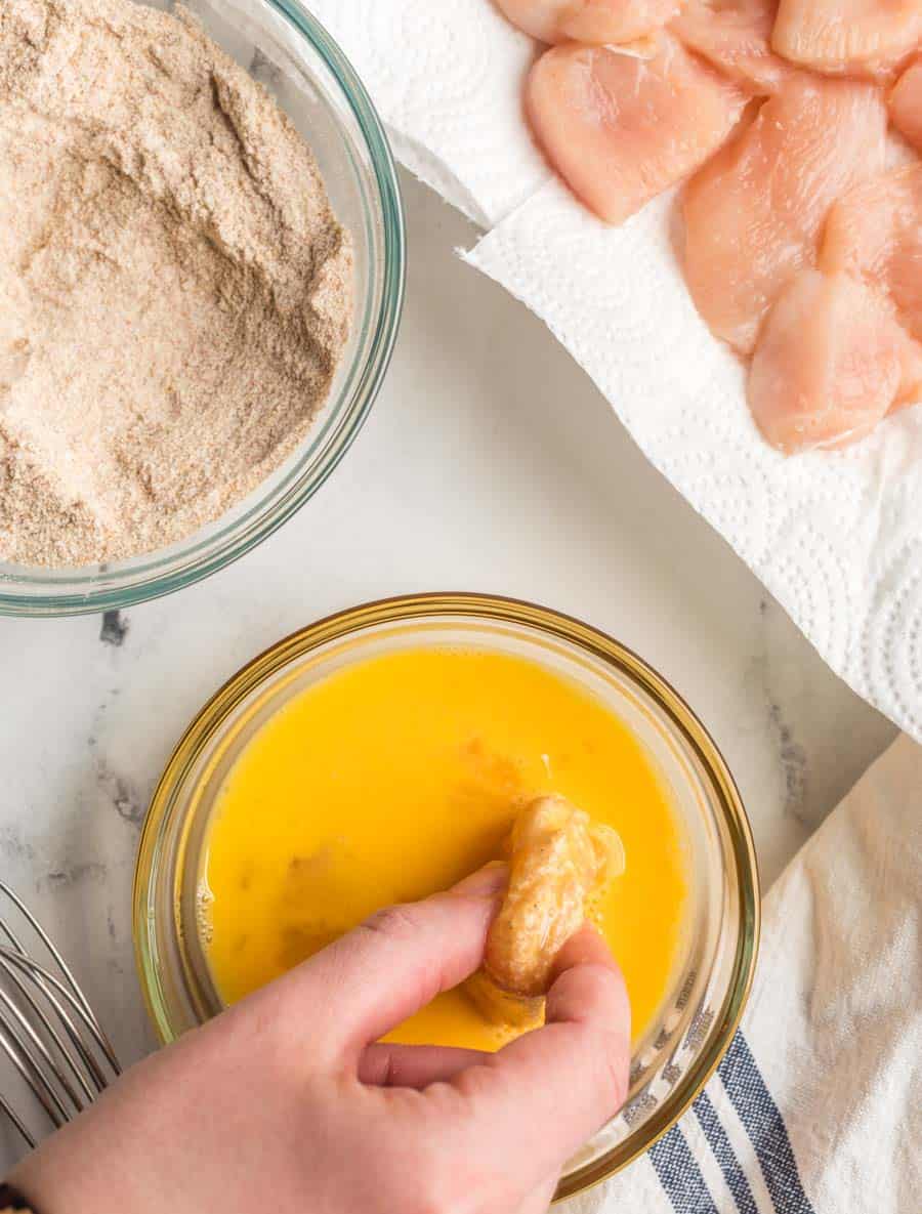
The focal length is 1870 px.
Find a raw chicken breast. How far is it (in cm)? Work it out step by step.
Location: (776, 197)
Opposite edges: (702, 314), (850, 83)
Size in the image = sqrt((850 - 702)**2 + (314 - 83)**2) = 274 px
Physical size ~ 7.1 cm
Depth = focal length * physical size / size in the image = 1870 * 7.1 / 274 = 48.5 cm
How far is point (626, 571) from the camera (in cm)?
51.0
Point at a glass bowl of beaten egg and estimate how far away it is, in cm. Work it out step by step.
Location: (439, 802)
Opposite edges: (168, 773), (756, 880)
Size in the image = sqrt((756 - 168)**2 + (880 - 773)**2) = 598 px
Physical size ~ 15.0 cm
Depth = focal length * physical size / size in the image = 1870 * 15.0 / 598 = 46.9 cm
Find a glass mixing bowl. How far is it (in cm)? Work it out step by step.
Location: (595, 671)
Opposite edges: (182, 744), (756, 919)
Size in the image = sqrt((756 - 182)**2 + (919 - 744)**2) = 600 px
Physical size ~ 15.1 cm
Depth = focal length * physical size / size in the image = 1870 * 15.1 / 600 = 47.1 cm
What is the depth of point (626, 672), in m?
0.471
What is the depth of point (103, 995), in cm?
49.1
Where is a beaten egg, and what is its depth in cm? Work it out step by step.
Location: (430, 819)
Opposite edges: (208, 833), (667, 800)
Size in the image = sqrt((667 - 208)**2 + (833 - 800)**2) = 460 px
Physical size ~ 11.5 cm
Depth = focal length * physical size / size in the image = 1870 * 11.5 / 460 = 46.8 cm
